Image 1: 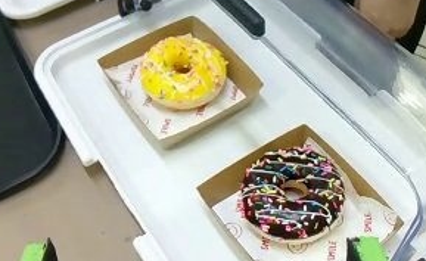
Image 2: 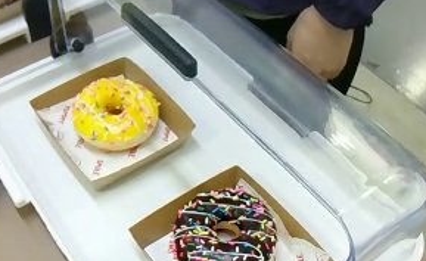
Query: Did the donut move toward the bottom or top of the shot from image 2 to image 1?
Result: top
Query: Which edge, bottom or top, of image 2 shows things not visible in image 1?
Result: top
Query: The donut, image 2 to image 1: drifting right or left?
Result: right
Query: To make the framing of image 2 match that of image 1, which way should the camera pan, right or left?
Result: left
